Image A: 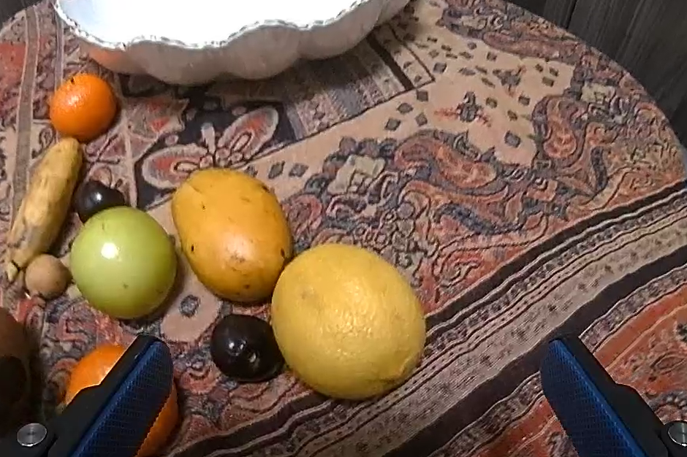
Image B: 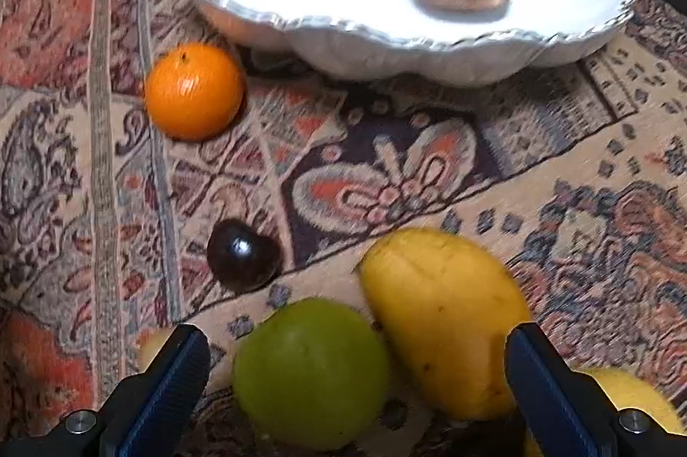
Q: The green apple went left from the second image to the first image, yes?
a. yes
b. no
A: a
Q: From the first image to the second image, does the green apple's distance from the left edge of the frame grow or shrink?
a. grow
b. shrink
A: a
